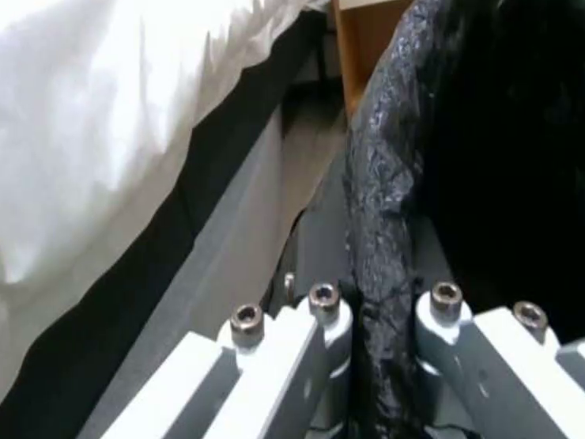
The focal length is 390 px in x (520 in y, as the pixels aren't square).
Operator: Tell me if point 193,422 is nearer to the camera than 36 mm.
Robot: no
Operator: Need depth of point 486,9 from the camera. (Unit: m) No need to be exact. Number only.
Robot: 0.13
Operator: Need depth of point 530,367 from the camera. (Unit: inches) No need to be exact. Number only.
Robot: 3
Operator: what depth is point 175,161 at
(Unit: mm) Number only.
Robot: 398
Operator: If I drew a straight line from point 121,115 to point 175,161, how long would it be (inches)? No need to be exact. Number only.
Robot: 4
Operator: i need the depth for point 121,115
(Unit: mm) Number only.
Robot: 296
